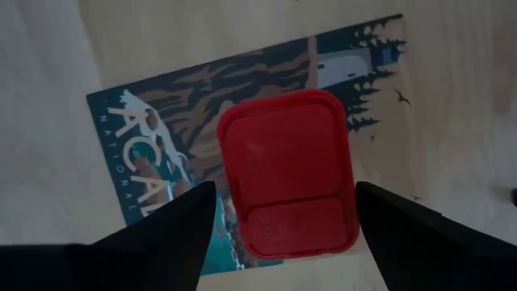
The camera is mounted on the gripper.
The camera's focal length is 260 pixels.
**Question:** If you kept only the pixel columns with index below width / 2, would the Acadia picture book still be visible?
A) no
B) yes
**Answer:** B

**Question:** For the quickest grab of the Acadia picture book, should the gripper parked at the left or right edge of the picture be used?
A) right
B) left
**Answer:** B

